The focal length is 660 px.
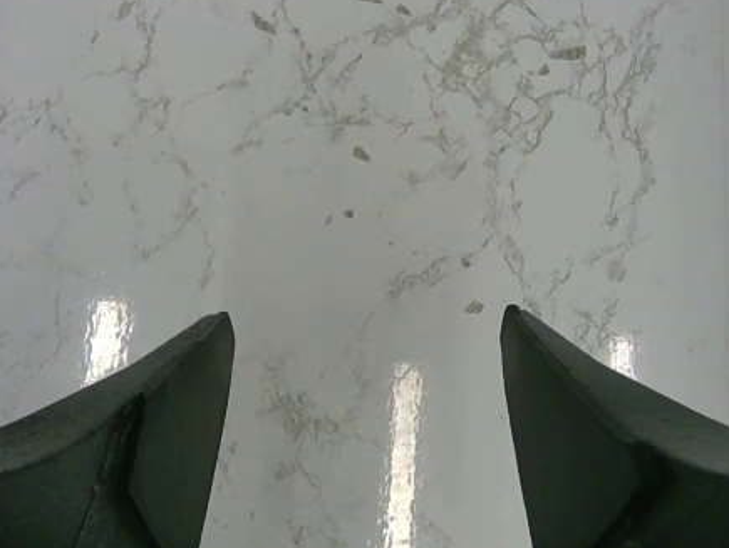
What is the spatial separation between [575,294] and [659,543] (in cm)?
32.1

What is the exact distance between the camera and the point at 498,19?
1.254 ft

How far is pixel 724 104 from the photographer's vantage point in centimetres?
41.5

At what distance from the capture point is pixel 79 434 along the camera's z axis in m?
0.081

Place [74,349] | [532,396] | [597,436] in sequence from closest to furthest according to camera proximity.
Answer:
1. [597,436]
2. [532,396]
3. [74,349]

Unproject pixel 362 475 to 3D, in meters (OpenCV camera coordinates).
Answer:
(-0.001, 0.103, 0.340)

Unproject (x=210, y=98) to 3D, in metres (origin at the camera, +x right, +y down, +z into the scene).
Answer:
(-0.080, -0.092, 0.338)

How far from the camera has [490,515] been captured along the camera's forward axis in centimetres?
35.4

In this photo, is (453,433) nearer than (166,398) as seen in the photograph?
No

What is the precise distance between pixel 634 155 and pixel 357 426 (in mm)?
232

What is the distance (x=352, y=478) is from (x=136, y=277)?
0.148 meters

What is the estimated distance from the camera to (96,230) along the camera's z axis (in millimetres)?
320

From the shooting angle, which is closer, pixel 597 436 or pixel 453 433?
pixel 597 436

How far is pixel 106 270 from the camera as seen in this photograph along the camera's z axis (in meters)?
0.320

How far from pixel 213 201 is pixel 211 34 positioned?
90 millimetres

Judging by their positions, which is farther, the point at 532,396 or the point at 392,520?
the point at 392,520

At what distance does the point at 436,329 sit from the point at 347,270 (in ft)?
0.190

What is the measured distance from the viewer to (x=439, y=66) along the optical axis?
1.215ft

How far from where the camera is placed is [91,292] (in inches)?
12.49

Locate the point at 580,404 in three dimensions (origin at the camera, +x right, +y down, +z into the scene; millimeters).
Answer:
(31, 19, 94)

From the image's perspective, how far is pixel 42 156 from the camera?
1.040ft

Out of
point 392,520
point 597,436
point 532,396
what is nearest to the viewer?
point 597,436

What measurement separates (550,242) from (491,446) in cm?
11.9
